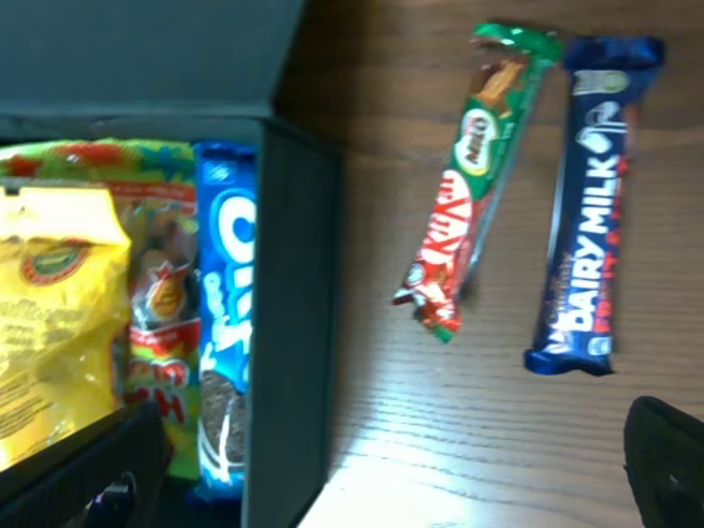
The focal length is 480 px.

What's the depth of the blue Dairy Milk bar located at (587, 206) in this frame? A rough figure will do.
Around 188 millimetres.
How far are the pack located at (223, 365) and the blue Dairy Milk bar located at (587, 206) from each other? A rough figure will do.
About 178 millimetres, straight-line.
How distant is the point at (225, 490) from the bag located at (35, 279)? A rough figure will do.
Somewhere around 128 millimetres.
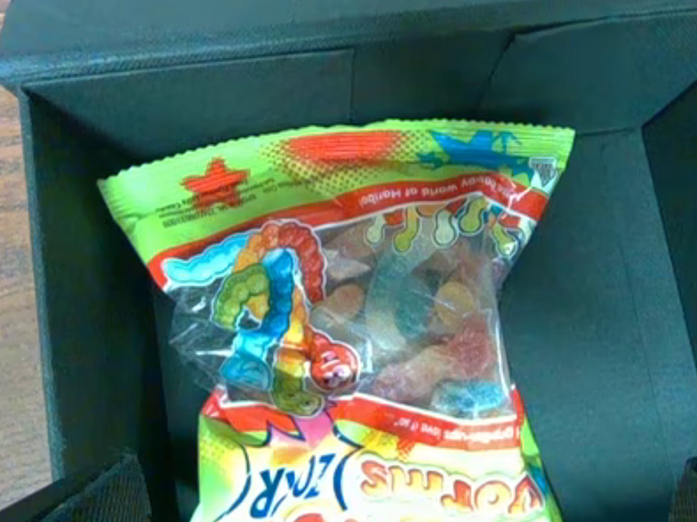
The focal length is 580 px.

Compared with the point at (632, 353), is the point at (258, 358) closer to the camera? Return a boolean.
True
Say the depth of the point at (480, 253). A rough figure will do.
Approximately 179 millimetres.
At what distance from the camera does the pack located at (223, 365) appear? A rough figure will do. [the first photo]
The depth is 230 millimetres.
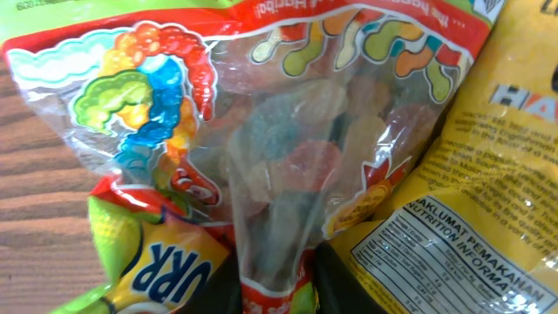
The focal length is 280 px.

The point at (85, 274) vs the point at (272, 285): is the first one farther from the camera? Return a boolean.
True
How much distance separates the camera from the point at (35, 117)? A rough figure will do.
The camera is 120 millimetres from the point at (35, 117).
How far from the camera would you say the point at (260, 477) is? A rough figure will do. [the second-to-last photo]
About 161 millimetres from the camera.
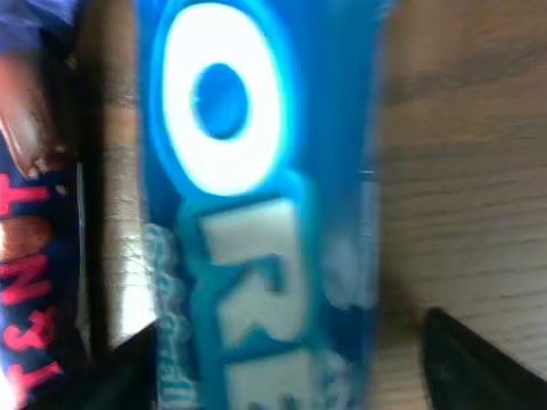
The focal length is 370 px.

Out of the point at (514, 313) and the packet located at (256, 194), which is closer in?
It looks like the packet located at (256, 194) is nearer.
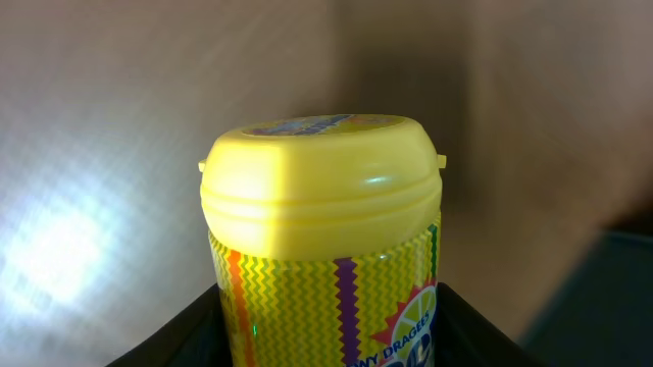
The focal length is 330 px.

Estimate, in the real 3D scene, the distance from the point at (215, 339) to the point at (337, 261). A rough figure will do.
40 millimetres
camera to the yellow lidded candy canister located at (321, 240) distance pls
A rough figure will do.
62 millimetres, roughly.
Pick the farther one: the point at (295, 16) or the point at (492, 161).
The more distant is the point at (492, 161).
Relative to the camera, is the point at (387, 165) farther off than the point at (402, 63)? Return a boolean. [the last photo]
False
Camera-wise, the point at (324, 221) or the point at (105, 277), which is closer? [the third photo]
The point at (324, 221), I think.
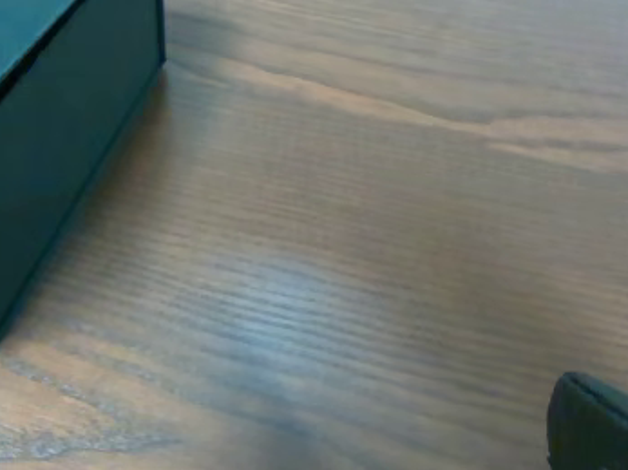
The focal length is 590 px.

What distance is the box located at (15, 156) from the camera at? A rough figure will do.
185 millimetres, roughly.
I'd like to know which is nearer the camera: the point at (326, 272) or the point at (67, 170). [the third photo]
The point at (326, 272) is closer.
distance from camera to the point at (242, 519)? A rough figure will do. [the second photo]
That's 156 millimetres.
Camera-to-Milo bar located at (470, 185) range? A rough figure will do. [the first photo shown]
Roughly 201 millimetres.
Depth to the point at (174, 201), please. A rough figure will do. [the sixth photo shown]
It's roughly 258 millimetres from the lens.
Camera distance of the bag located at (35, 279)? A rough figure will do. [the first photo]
It's roughly 218 millimetres from the lens.
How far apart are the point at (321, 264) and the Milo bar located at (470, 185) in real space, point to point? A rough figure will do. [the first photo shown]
About 80 millimetres apart.
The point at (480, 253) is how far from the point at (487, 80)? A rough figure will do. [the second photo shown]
They're about 52 millimetres apart.
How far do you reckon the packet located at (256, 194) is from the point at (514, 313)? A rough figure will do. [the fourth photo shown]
Best guess: 81 millimetres.
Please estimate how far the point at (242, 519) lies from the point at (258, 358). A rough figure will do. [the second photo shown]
I get 44 millimetres.
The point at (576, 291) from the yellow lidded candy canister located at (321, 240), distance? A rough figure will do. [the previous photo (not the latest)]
188 millimetres or so.
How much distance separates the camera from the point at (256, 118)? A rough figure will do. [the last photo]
Its depth is about 297 millimetres.
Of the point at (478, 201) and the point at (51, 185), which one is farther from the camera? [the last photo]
The point at (478, 201) is farther.
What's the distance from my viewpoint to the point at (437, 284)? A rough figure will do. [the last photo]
Depth: 257 millimetres.
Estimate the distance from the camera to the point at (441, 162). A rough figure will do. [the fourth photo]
It's roughly 91 millimetres from the lens.
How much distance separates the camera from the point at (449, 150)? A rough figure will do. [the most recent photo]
Maybe 304 millimetres.
